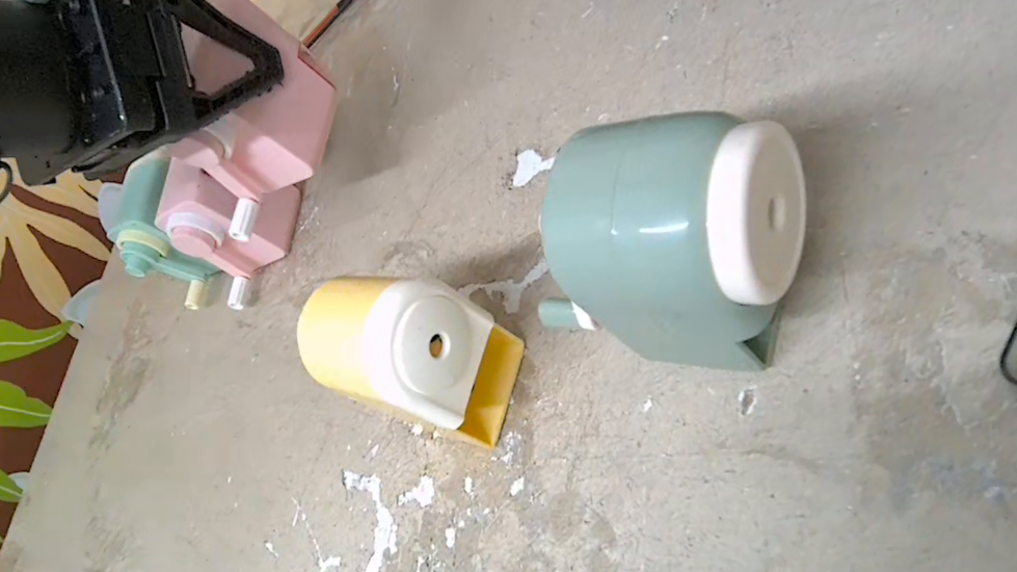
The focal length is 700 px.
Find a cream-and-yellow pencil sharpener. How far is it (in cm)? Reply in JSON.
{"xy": [401, 342], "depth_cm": 25.3}
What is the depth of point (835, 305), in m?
0.239
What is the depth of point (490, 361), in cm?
32.3
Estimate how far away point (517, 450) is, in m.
0.303
